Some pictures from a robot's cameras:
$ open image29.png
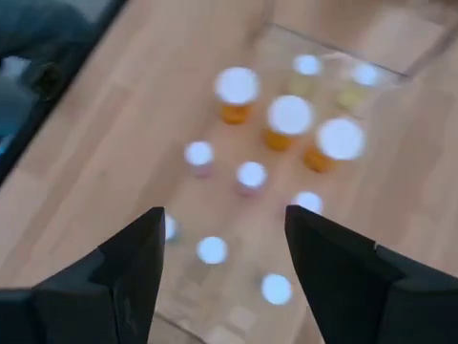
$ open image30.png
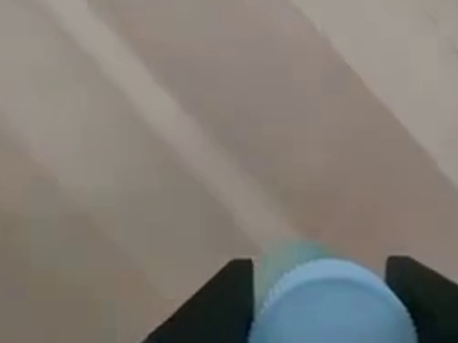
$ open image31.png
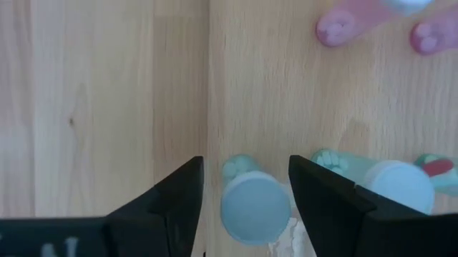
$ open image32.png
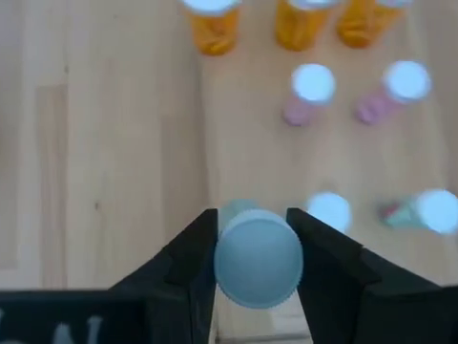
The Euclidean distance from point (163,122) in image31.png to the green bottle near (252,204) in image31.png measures 12.2 cm.
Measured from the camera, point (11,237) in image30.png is 18.2 cm away.
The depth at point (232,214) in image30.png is 18.3 cm.
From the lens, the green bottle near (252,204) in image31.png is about 8.5 cm away.
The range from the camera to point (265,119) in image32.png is 26.2 cm.
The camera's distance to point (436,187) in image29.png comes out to 43.5 cm.
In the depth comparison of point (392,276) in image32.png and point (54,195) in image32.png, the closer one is point (392,276) in image32.png.
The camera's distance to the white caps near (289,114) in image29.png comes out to 33.7 cm.
